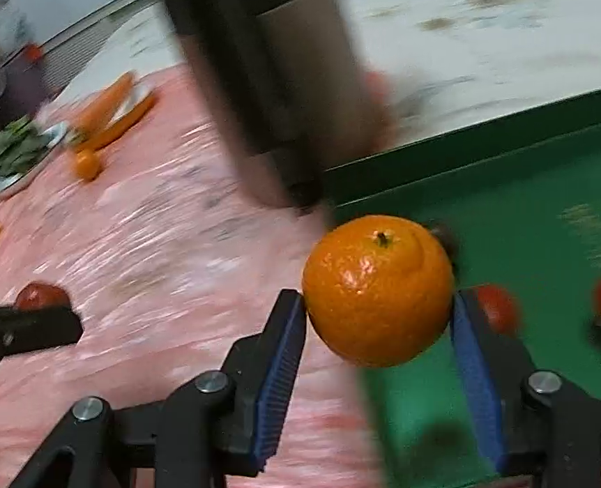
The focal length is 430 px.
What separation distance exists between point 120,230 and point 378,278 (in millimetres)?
338

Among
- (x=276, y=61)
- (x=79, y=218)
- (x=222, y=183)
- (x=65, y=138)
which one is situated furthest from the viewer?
(x=65, y=138)

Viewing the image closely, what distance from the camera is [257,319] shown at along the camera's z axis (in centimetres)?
24.5

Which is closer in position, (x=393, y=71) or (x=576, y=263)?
(x=576, y=263)

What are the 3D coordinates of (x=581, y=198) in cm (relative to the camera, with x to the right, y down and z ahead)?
(17.5, -2.5, 22.6)

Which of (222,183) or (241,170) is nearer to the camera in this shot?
(241,170)

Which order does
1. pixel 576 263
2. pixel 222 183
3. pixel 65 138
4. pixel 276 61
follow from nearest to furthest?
pixel 576 263 → pixel 276 61 → pixel 222 183 → pixel 65 138

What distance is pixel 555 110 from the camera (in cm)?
25.9

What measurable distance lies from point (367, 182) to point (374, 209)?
0.065 ft

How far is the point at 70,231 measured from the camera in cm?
42.6

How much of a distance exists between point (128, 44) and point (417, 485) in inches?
47.02

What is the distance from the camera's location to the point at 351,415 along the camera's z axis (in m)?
0.185

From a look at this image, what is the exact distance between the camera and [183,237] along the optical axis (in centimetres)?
34.4

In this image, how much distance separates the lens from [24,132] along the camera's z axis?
0.595 m

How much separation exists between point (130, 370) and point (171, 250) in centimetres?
11.5

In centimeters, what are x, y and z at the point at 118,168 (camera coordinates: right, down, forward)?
(-22.4, -8.4, 48.5)

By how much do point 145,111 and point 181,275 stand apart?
385mm

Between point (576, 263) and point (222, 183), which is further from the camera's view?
point (222, 183)

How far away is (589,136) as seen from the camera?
0.852 ft

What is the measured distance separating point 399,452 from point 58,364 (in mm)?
253

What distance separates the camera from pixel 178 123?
501mm

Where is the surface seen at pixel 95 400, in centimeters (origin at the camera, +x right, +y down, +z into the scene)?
(-4.4, 3.3, 7.8)

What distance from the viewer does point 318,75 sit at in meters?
0.283
